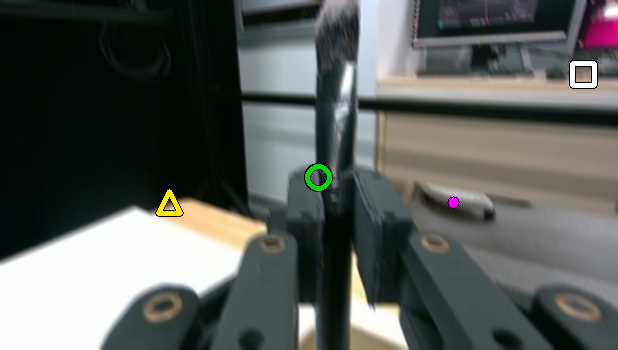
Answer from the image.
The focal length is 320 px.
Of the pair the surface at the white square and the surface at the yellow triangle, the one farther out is the surface at the yellow triangle.
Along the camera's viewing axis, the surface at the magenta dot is 1.68 m out.
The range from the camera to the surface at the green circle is 0.09 m.
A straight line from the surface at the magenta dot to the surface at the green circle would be 1.77 m long.
